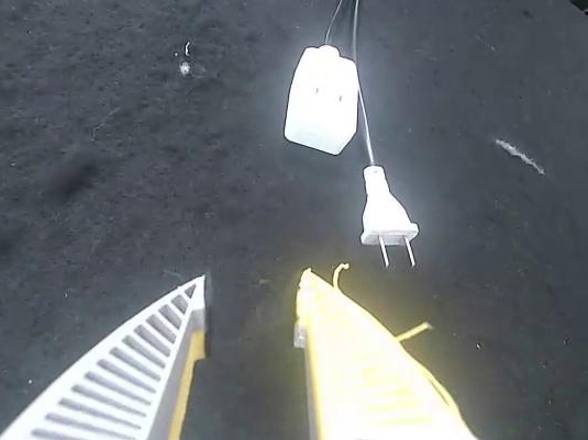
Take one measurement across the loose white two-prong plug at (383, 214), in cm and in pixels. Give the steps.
True size ≈ 2.1 cm
Edge pixels: (362, 214), (408, 216)
Apparent size = √((408 − 362)² + (216 − 214)²) = 46 px
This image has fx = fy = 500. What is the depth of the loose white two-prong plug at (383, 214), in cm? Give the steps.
Depth = focal length × true size ÷ apparent size = 500 × 2.1 ÷ 46 = 22.8 cm
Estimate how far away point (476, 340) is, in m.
0.222
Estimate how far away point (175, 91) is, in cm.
23.9
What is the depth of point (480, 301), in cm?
23.3
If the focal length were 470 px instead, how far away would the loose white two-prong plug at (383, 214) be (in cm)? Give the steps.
Depth = focal length × true size ÷ apparent size = 470 × 2.1 ÷ 46 = 21.5 cm
